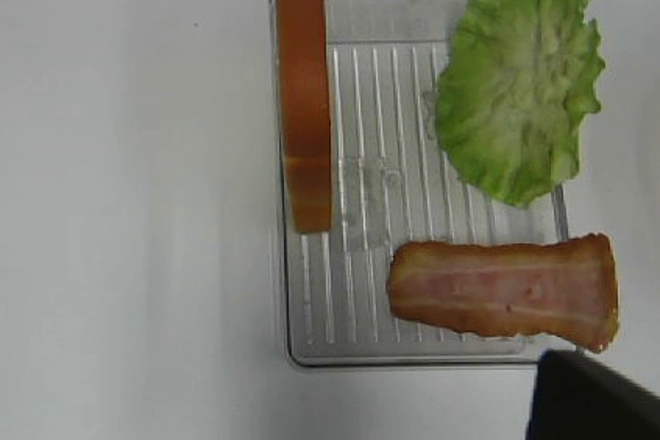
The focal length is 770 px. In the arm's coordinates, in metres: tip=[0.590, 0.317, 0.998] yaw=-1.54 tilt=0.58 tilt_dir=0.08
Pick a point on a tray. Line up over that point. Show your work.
Tray: at (390, 22)
Going straight down, the gripper lands at: (229, 389)
Offset right in the picture ≈ 0.086 m
Offset up in the picture ≈ 0.195 m
Picture right, in the arm's axes = (cos(yaw), sin(yaw)) = (cos(-1.54), sin(-1.54)) = (0.031, -1.000)
Picture up, in the arm's axes = (-sin(yaw), cos(yaw)) = (1.000, 0.031)
Move = offset right * picture right + offset up * picture up = 0.086 * (0.031, -1.000) + 0.195 * (1.000, 0.031) = (0.198, -0.080) m
Goal = tip + move = (0.590, 0.317) + (0.198, -0.080) = (0.788, 0.237) m
Distance to move = sqrt(0.198^2 + (-0.080)^2) = 0.214 m
Lined up already (within 0.02 m)? 0.214 >= 0.02, so no
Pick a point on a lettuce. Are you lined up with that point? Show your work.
Lettuce: at (515, 85)
Going straight down, the gripper lands at: (229, 389)
Offset right in the picture ≈ 0.143 m
Offset up in the picture ≈ 0.152 m
Picture right, in the arm's axes = (cos(yaw), sin(yaw)) = (cos(-1.54), sin(-1.54)) = (0.031, -1.000)
Picture up, in the arm's axes = (-sin(yaw), cos(yaw)) = (1.000, 0.031)
Move = offset right * picture right + offset up * picture up = 0.143 * (0.031, -1.000) + 0.152 * (1.000, 0.031) = (0.156, -0.138) m
Goal = tip + move = (0.590, 0.317) + (0.156, -0.138) = (0.746, 0.179) m
Distance to move = sqrt(0.156^2 + (-0.138)^2) = 0.208 m
Lined up (within 0.02 m)? 0.208 >= 0.02, so no
